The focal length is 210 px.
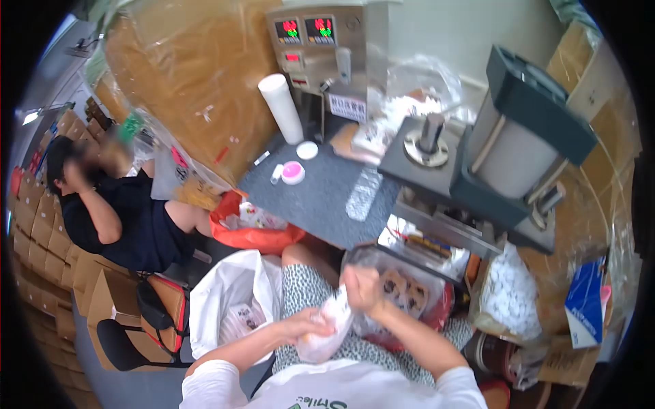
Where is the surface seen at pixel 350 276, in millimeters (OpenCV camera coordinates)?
(32, 105, 299)

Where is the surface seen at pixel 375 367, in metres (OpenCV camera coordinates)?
(0.075, 0.266, 0.261)

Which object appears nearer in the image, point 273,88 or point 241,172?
point 273,88

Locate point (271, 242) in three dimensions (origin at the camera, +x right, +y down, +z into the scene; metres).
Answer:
(-0.183, 0.120, 0.644)

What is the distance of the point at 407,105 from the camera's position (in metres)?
0.517

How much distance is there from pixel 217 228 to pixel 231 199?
15.3cm

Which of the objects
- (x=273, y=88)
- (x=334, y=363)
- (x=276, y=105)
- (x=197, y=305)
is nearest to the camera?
(x=334, y=363)

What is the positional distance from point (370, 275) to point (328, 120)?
1.497 feet

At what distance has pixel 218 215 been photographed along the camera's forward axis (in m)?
0.694

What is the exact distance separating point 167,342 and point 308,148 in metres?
0.908

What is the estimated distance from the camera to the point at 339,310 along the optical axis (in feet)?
1.018

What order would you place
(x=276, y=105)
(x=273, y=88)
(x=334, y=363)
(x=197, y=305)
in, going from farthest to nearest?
(x=197, y=305) > (x=276, y=105) > (x=273, y=88) > (x=334, y=363)

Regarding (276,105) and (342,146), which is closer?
(276,105)

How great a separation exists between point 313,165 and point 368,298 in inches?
14.80

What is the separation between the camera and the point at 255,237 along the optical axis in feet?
2.129

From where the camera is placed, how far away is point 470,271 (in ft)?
1.189

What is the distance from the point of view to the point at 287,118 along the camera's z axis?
20.31 inches

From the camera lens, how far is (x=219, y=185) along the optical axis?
508 millimetres

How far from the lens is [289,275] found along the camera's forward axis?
58.6cm

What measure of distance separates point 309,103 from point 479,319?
66.8cm

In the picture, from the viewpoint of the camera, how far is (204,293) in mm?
541

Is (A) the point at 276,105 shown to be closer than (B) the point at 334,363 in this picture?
No

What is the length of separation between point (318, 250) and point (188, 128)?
56.5 centimetres
